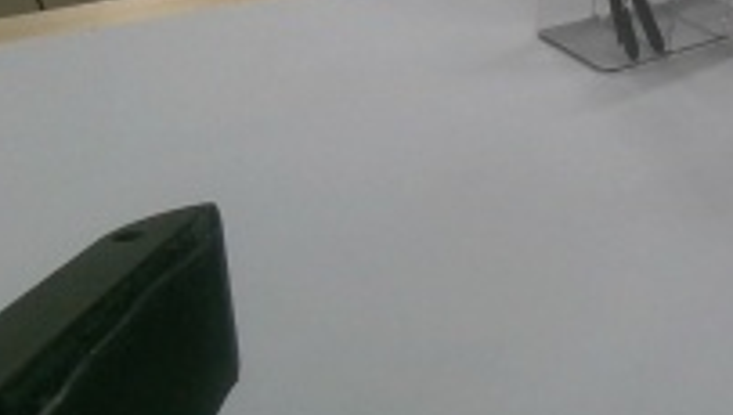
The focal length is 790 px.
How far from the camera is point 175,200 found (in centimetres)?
29.7

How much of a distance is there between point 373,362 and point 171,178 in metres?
0.123

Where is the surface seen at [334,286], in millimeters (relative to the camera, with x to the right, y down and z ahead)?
(-9, 25, 253)

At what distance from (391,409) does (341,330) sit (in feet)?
0.111

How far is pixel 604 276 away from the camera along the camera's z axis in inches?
9.72

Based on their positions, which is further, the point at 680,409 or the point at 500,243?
the point at 500,243

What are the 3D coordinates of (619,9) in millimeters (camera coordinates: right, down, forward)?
(117, -93, 349)

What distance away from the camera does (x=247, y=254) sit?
26.9 cm

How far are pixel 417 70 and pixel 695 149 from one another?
0.446 ft

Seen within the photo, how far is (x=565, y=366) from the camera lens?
218mm

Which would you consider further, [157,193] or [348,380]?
[157,193]

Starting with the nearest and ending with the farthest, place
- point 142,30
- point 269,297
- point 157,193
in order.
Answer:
point 269,297 < point 157,193 < point 142,30

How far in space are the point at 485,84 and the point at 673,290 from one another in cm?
15.2

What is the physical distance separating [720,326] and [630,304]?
2.8 cm

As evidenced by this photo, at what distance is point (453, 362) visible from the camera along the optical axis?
0.223 meters

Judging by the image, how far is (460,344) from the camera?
0.228m

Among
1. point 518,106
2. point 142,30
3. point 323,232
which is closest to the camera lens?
point 323,232

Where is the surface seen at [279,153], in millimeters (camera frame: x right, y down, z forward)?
(-32, -21, 319)

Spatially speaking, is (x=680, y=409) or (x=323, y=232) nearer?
(x=680, y=409)

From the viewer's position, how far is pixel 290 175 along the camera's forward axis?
0.306m

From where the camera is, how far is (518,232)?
269 mm

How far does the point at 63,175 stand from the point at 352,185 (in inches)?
4.15

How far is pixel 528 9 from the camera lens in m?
0.429
